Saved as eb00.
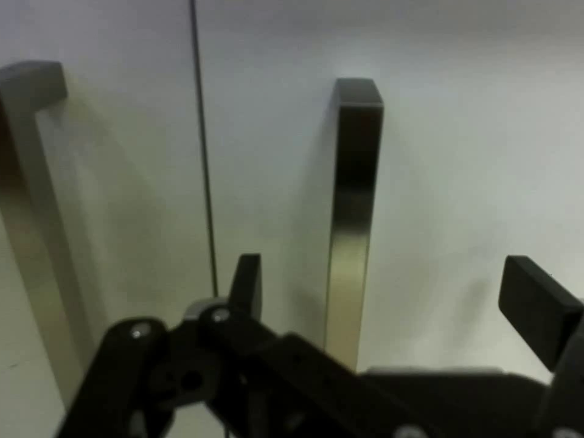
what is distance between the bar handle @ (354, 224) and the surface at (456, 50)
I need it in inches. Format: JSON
{"answer_in": 2.5}
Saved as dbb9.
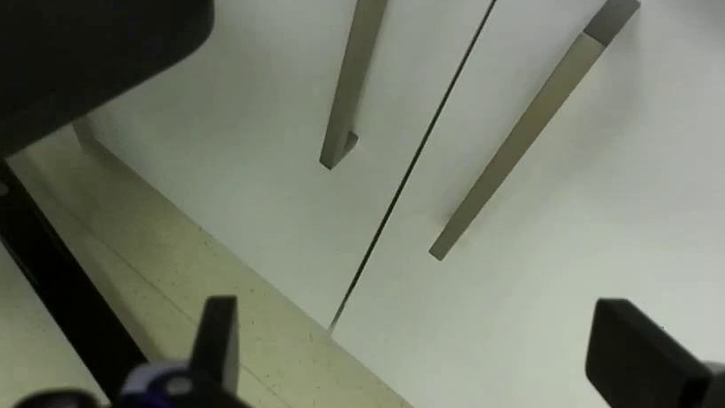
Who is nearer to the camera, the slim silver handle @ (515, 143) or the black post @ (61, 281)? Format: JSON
{"answer": "slim silver handle"}
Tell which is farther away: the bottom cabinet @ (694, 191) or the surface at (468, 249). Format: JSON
{"answer": "surface at (468, 249)"}
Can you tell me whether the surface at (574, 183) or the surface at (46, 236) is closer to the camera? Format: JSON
{"answer": "surface at (574, 183)"}
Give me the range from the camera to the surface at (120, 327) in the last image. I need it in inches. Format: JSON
{"answer_in": 39.5}
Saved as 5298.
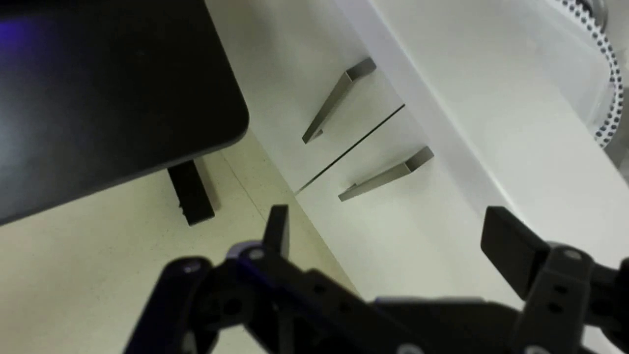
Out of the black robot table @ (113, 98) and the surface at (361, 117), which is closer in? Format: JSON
{"answer": "black robot table @ (113, 98)"}
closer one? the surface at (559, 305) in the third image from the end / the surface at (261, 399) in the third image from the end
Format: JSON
{"answer": "surface at (261, 399) in the third image from the end"}
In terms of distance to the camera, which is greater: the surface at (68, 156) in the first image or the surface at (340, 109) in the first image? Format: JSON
{"answer": "surface at (68, 156) in the first image"}
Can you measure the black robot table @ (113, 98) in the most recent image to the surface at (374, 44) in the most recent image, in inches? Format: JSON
{"answer_in": 8.4}
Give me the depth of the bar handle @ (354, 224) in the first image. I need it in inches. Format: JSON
{"answer_in": 5.5}
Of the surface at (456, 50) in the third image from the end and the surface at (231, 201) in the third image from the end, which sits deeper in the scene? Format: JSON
{"answer": "surface at (231, 201) in the third image from the end"}
